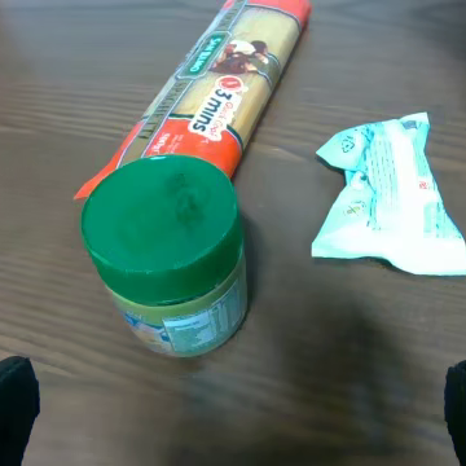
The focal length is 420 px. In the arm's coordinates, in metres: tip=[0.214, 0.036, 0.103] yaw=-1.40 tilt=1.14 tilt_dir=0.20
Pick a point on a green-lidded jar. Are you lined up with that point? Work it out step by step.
Green-lidded jar: at (161, 215)
Spot straight below the gripper: below the picture
Offset right in the picture ≈ -0.033 m
Offset up in the picture ≈ 0.080 m
Picture right, in the arm's axes = (cos(yaw), sin(yaw)) = (cos(-1.40), sin(-1.40)) = (0.170, -0.985)
Picture up, in the arm's axes = (-sin(yaw), cos(yaw)) = (0.985, 0.170)
Move = offset right * picture right + offset up * picture up = -0.033 * (0.170, -0.985) + 0.080 * (0.985, 0.170) = (0.073, 0.046) m
Target = tip + move = (0.214, 0.036) + (0.073, 0.046) = (0.287, 0.082) m
Distance to move = sqrt(0.073^2 + 0.046^2) = 0.086 m
Lined up (within 0.02 m)? 0.086 >= 0.02, so no
